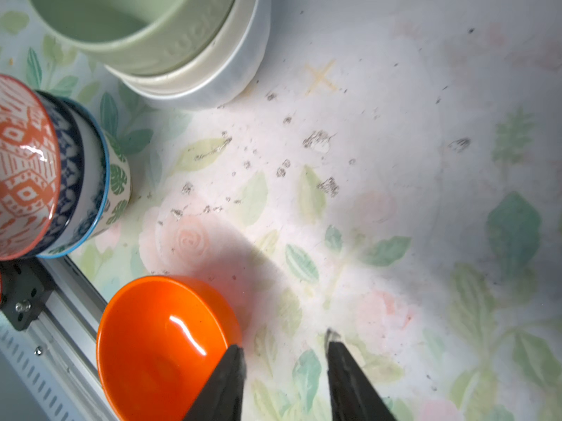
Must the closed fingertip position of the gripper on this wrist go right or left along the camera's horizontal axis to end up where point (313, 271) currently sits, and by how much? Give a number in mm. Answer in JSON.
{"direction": "right", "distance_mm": 27}

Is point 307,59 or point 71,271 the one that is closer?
point 307,59

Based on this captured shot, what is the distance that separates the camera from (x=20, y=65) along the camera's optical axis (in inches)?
11.02

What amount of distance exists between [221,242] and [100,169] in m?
0.10

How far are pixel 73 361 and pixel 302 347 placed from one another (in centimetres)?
25.4

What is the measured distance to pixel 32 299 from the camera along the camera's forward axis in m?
0.25

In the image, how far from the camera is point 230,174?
0.698 feet

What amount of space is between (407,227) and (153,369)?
0.23 metres

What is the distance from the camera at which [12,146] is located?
0.642 ft

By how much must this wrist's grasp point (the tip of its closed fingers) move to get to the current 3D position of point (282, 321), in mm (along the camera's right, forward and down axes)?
(2, 105, 35)

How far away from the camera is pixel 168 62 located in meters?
0.12

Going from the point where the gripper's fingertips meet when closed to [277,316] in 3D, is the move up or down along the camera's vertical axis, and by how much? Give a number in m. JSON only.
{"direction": "down", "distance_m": 0.032}

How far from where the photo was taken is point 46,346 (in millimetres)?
259

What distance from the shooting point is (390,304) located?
0.18 meters

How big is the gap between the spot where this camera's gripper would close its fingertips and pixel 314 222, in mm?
113

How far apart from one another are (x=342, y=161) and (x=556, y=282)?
0.16 meters

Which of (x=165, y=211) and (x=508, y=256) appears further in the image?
(x=165, y=211)

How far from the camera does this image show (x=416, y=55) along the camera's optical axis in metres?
0.18

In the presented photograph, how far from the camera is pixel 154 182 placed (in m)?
0.23

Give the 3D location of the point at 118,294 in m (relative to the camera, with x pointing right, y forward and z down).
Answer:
(-0.115, 0.165, 0.056)

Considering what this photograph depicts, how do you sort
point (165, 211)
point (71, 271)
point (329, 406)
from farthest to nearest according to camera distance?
point (71, 271), point (165, 211), point (329, 406)

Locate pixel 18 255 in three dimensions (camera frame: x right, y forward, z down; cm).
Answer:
(-17.6, 15.5, 2.8)

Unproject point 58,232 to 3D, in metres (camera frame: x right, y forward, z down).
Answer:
(-0.153, 0.159, 0.014)

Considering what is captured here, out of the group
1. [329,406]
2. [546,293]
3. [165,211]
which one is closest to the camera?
[546,293]

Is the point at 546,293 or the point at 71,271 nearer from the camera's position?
the point at 546,293

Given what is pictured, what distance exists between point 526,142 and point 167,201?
285 mm

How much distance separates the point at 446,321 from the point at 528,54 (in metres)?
0.18
